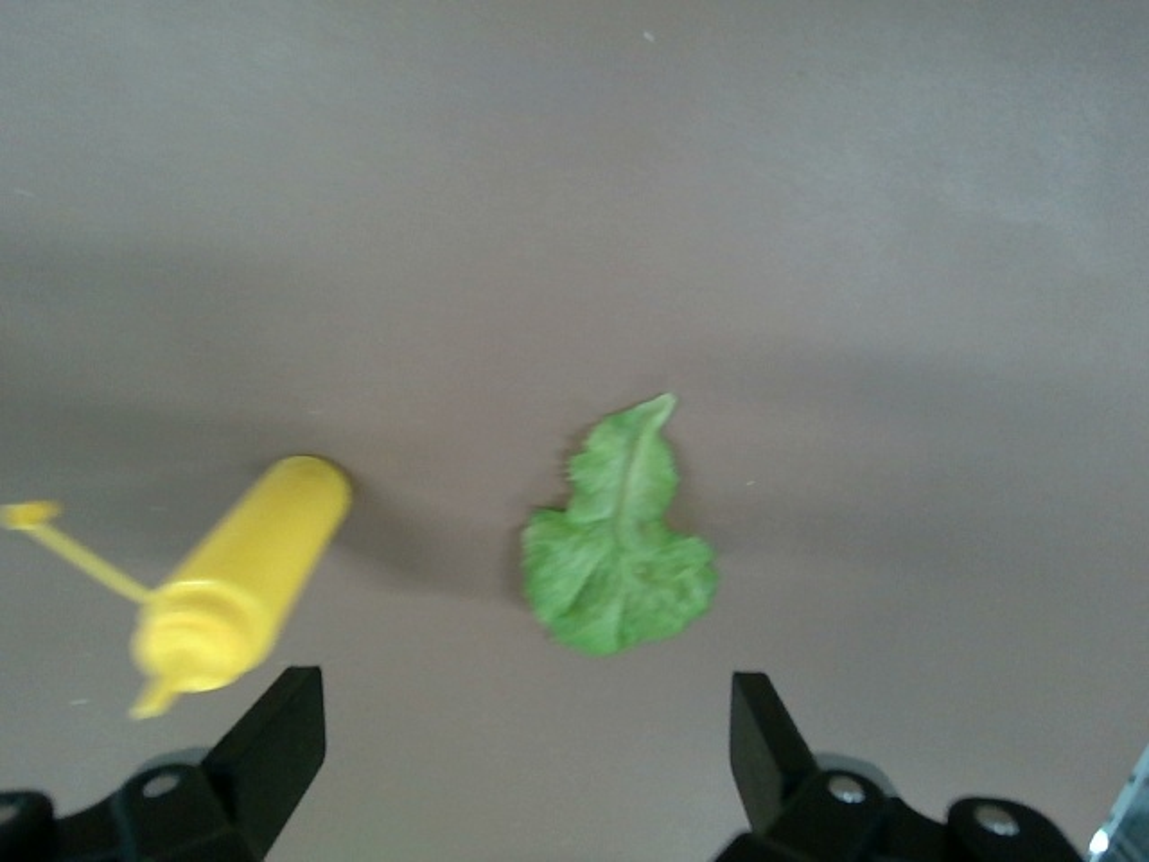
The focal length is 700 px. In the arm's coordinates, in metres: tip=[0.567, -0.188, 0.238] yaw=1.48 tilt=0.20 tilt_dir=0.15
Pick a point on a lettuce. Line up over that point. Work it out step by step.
Lettuce: pixel (620, 537)
Going straight down, the gripper lands at: (534, 408)
Error right in the image: about 0.048 m
Error up in the image: about -0.077 m
Image right, in the arm's axes = (cos(yaw), sin(yaw)) = (cos(1.48), sin(1.48)) = (0.091, 0.996)
Image up, in the arm's axes = (-sin(yaw), cos(yaw)) = (-0.996, 0.091)
Move = error right * image right + error up * image up = 0.048 * (0.091, 0.996) + (-0.077) * (-0.996, 0.091) = (0.081, 0.041) m
Target = tip + move = (0.567, -0.188) + (0.081, 0.041) = (0.648, -0.147) m
Length of the move = sqrt(0.081^2 + 0.041^2) = 0.091 m
Lined up to begin with (within 0.02 m)? 0.091 >= 0.02, so no
